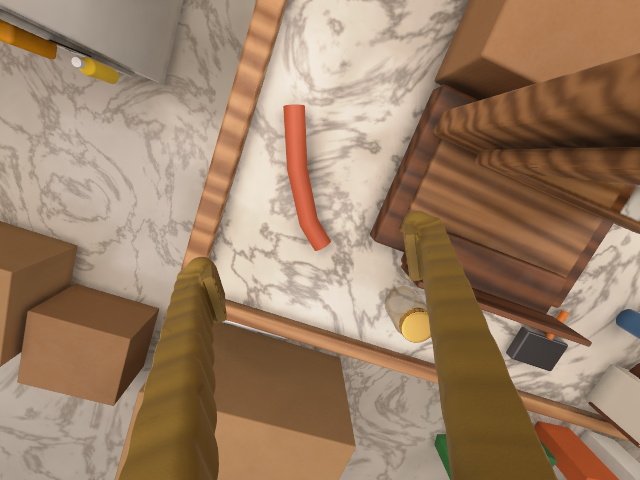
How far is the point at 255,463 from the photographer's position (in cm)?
119.0

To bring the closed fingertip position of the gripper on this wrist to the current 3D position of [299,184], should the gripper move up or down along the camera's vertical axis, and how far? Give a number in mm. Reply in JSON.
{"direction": "up", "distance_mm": 130}

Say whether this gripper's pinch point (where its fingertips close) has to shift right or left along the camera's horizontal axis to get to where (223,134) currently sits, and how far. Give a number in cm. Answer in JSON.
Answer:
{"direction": "left", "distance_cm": 18.8}

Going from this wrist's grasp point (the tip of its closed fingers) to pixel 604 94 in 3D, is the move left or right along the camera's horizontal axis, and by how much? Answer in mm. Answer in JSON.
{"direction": "right", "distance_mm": 252}

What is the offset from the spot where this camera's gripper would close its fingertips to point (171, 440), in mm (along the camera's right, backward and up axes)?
(-33, 153, -39)

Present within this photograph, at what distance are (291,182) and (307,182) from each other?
3.4cm

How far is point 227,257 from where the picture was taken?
711 millimetres

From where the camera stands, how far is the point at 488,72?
49.8cm

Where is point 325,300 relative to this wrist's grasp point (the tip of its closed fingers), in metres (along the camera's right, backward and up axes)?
(0.020, -0.522, -0.137)

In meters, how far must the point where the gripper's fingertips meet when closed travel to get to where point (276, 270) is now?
0.507

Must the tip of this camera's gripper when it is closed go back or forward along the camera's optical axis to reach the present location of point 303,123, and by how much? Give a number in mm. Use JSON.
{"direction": "forward", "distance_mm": 372}

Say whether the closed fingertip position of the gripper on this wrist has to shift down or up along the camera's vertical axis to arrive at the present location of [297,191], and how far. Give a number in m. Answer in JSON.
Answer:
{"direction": "up", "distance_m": 0.116}

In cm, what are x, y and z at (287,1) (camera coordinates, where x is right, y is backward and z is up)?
(-6.2, -57.3, 45.3)

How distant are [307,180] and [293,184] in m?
0.031

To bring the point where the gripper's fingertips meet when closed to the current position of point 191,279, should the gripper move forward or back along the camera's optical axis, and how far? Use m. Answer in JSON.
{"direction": "back", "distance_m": 0.034}

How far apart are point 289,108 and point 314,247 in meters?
0.291

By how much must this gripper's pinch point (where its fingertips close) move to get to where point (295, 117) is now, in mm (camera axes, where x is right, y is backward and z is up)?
(-42, -361, 255)

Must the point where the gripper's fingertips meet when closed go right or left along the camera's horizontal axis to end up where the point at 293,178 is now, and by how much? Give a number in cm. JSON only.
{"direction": "left", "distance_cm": 4.9}

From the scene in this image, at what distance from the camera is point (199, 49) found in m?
1.267

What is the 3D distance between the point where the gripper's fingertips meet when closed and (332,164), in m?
0.469
